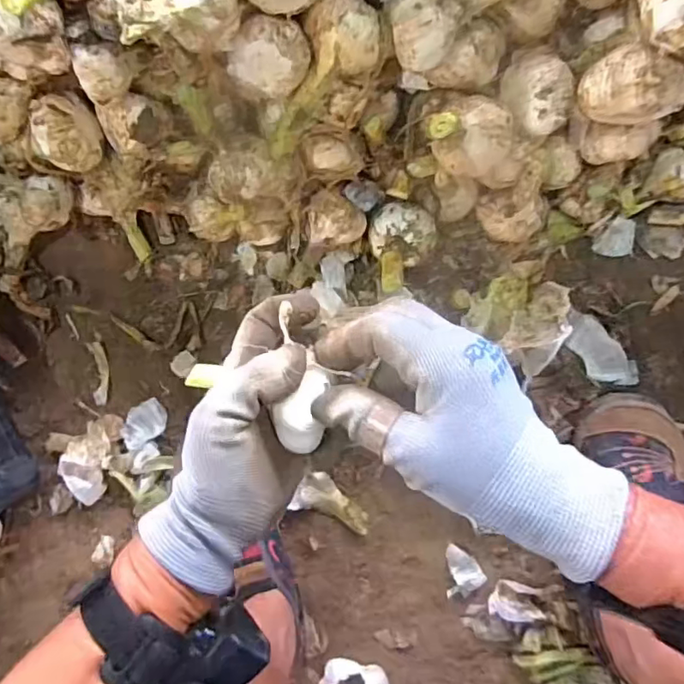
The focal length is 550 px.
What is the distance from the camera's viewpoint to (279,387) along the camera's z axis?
28.1 centimetres

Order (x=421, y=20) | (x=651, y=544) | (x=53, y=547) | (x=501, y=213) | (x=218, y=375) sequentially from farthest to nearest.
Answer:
(x=53, y=547), (x=501, y=213), (x=421, y=20), (x=218, y=375), (x=651, y=544)

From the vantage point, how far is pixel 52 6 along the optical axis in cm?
31.4

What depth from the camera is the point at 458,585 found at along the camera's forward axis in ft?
1.735

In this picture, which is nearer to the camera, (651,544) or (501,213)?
(651,544)

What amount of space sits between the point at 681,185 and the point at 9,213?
55.4 centimetres

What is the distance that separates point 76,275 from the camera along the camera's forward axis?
1.726 ft

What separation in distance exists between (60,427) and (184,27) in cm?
40.7

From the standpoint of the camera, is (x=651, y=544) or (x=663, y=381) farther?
(x=663, y=381)

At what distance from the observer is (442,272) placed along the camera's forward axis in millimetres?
494

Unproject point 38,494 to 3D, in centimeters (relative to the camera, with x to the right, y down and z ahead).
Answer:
(-30.9, 15.3, 54.3)

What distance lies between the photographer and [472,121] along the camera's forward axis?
0.373 metres

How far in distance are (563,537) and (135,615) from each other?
202 millimetres

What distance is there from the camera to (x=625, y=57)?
34.1 cm

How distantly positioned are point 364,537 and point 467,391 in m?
0.322

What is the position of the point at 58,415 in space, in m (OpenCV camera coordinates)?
(-0.290, 0.074, 0.543)

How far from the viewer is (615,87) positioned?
0.344 meters

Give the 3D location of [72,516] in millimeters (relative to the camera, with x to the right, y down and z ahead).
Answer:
(-276, 176, 551)

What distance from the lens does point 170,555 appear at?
0.930 ft

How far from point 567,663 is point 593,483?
351 millimetres

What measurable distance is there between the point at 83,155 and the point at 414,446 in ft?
1.035

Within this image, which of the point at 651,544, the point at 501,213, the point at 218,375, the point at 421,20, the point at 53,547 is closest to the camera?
the point at 651,544

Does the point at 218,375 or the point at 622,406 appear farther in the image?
the point at 622,406
